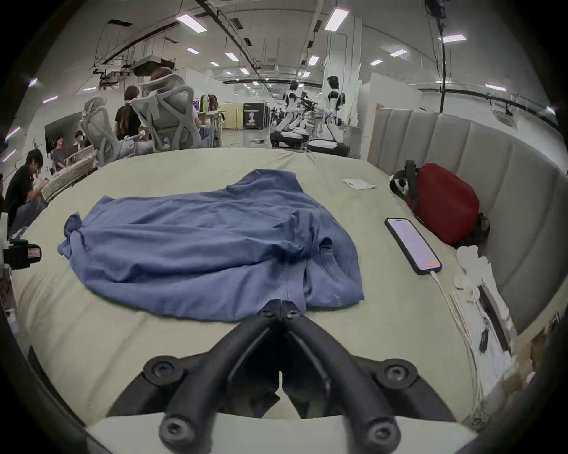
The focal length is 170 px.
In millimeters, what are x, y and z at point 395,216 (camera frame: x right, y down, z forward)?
(288, -27, 373)

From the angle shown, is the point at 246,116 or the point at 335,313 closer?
the point at 335,313

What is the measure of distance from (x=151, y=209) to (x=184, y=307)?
25.8cm

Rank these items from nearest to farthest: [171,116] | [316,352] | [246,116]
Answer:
1. [316,352]
2. [171,116]
3. [246,116]

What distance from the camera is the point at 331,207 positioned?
37.3cm

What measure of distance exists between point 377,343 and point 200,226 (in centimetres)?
30.9

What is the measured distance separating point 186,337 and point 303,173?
1.775 ft

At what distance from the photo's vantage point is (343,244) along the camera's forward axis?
23.8cm

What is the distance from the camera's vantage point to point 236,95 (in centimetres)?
524.8

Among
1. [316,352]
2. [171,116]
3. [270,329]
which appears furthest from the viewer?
[171,116]

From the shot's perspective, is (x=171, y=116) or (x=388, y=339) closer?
(x=388, y=339)

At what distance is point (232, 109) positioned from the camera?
539.5 centimetres

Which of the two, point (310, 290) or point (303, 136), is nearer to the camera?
point (310, 290)

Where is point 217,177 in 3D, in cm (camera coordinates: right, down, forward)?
(-20.3, -15.3, 47.5)

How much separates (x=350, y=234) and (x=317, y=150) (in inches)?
103.91

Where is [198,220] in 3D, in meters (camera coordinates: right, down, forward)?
(-0.154, -0.012, 0.279)

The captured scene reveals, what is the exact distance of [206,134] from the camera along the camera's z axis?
129.0 centimetres

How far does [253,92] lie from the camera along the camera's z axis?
5226 mm

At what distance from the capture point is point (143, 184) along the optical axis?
0.422 m

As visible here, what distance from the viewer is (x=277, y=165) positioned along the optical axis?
604 mm

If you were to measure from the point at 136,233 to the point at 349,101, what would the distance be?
3.785m

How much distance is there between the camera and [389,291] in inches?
7.87

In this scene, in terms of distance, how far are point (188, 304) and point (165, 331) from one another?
45mm
